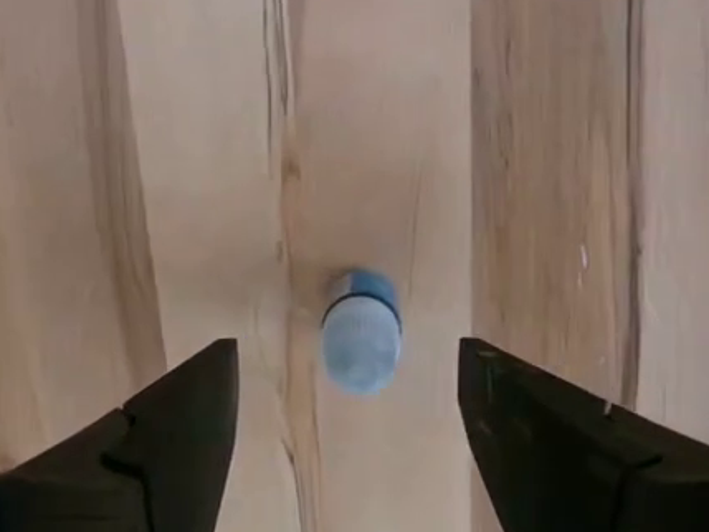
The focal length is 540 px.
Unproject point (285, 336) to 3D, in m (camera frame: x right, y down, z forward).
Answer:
(-0.019, 0.020, 0.147)

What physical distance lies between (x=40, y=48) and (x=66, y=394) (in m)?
0.10

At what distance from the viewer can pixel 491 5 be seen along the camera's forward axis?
129mm

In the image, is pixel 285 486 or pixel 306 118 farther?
pixel 285 486

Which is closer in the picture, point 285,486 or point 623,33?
point 623,33

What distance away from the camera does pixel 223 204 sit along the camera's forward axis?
14.0 cm

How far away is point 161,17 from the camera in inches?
5.11

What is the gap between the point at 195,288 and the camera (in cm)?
14.5

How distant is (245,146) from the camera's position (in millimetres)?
136

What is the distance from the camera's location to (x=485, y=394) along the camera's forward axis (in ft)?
0.30

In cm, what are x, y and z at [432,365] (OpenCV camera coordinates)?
(2.1, 2.7, 14.8)

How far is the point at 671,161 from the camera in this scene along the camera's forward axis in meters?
0.14

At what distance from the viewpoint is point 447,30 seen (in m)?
0.13

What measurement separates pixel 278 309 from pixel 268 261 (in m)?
0.01

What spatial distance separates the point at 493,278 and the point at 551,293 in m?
0.01

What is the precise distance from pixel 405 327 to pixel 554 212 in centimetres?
4.8
